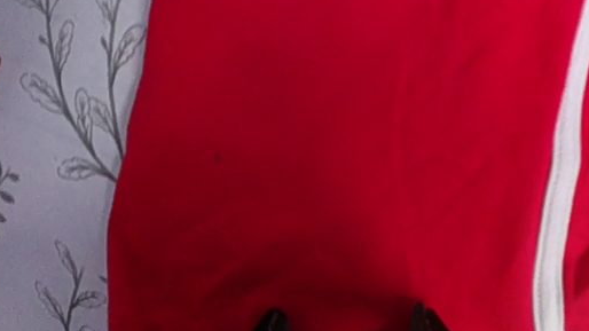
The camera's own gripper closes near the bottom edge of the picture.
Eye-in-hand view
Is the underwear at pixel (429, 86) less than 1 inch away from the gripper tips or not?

Nope.

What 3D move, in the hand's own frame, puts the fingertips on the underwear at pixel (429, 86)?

Right by 1.8 cm, then up by 5.7 cm, then forward by 2.1 cm.

